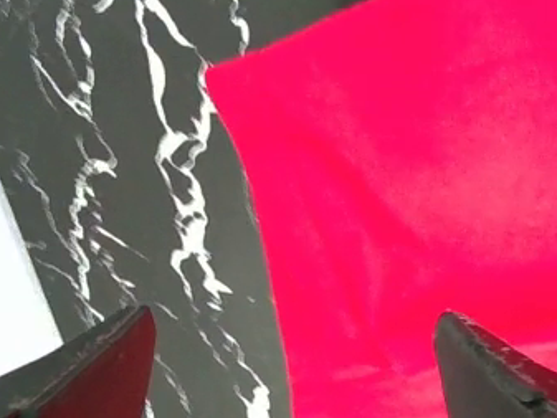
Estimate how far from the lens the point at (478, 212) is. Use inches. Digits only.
10.0
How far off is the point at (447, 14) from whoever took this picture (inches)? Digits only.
9.5
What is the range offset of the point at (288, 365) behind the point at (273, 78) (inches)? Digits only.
1.7
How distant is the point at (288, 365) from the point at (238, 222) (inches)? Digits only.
2.9
